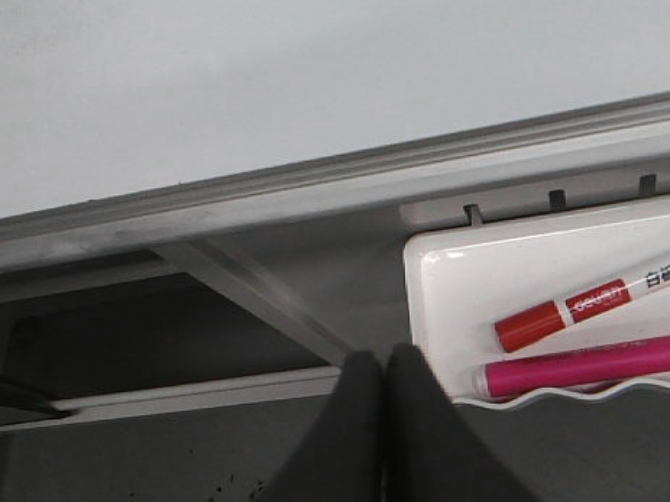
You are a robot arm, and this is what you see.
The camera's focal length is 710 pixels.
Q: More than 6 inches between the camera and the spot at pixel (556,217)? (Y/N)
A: Y
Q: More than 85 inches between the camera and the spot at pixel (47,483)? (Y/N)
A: N
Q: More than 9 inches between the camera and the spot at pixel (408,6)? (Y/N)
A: N
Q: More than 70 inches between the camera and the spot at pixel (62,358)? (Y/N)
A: N
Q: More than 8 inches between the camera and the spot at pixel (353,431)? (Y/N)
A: N
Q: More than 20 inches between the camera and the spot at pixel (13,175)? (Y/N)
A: N
